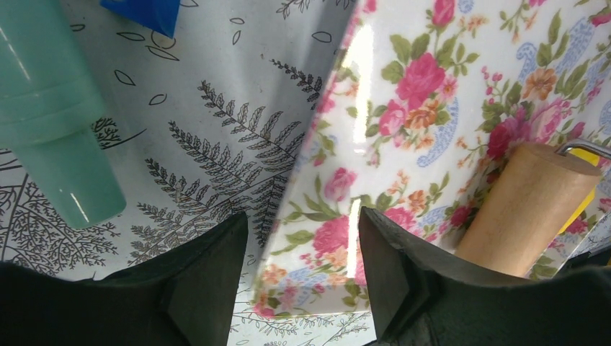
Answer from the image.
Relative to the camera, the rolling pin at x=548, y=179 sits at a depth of 17 cm.
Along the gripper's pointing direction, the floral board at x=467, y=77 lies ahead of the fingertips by 5 cm.
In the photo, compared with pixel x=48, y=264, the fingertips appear higher.
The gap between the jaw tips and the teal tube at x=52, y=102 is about 10 cm.
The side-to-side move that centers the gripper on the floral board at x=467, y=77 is 8 cm right.
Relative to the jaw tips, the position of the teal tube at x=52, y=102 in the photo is higher.
